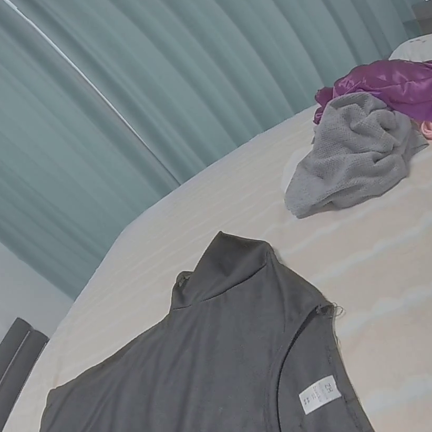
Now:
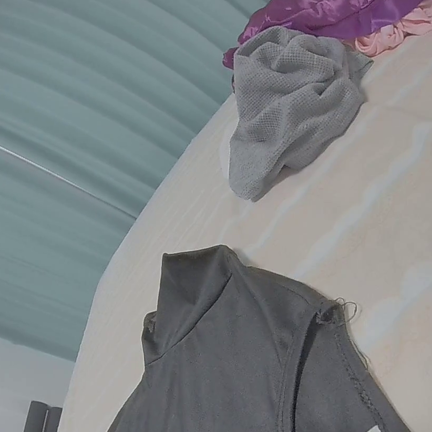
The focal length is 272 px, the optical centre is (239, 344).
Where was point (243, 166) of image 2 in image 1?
[300, 189]
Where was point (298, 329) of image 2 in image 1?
[302, 313]
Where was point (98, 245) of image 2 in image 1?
[134, 195]
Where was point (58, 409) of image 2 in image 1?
[40, 334]
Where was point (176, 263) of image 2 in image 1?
[226, 242]
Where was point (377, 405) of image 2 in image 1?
[335, 365]
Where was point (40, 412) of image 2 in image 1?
[21, 331]
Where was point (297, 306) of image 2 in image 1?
[306, 298]
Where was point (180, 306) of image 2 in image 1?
[215, 274]
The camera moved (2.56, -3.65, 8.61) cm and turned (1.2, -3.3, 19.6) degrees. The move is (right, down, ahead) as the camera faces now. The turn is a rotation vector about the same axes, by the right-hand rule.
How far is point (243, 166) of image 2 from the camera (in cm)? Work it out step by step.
Match in image 1: (300, 189)
Lens distortion: too large to triangulate
Depth by eye ≈ 27.4 cm
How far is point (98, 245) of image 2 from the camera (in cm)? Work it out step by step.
Match in image 1: (134, 195)
Lens distortion: too large to triangulate
Depth by eye ≈ 159.1 cm
